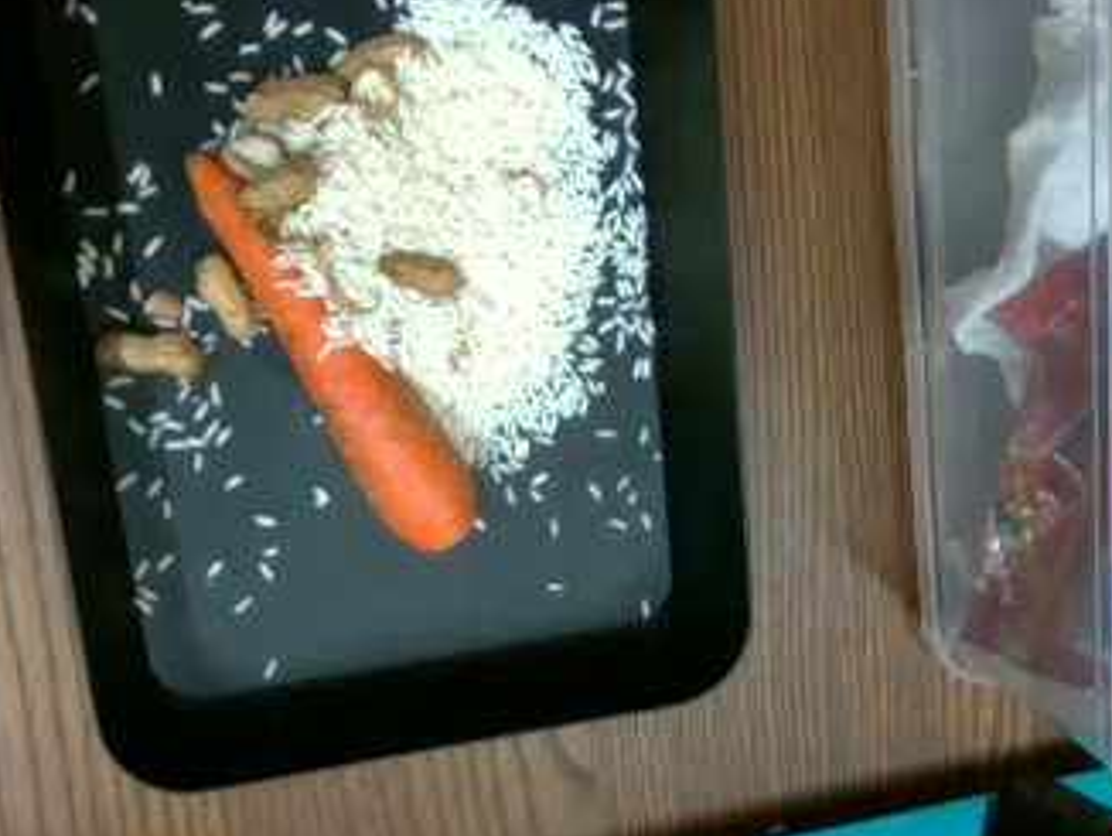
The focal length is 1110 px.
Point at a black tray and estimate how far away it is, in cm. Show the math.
Position in the image: (397, 650)
Endpoints: (21, 302), (726, 256)
Apparent size = sqrt((726 - 21)^2 + (302 - 256)^2) = 706 px
Actual size: about 20.6 cm
Depth = focal length * actual size / apparent size = 1110 * 20.6 / 706 = 32.4 cm
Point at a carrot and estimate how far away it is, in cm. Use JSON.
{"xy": [404, 462], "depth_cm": 31.2}
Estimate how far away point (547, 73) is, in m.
0.318
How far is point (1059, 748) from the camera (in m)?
0.398
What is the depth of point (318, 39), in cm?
30.5
